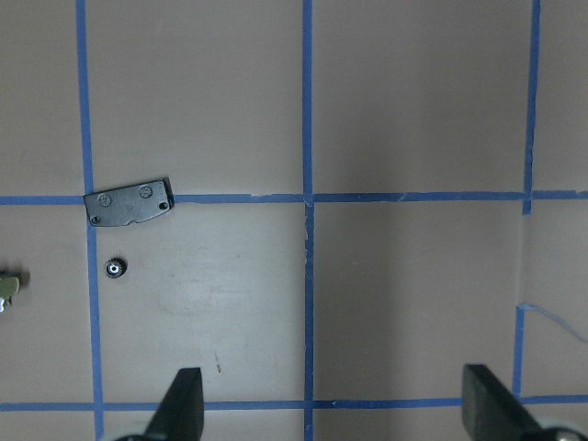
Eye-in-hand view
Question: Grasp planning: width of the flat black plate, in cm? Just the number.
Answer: 4.0

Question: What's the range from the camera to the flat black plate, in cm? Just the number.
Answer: 45.7

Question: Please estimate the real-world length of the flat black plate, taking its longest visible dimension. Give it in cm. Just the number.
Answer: 9.3

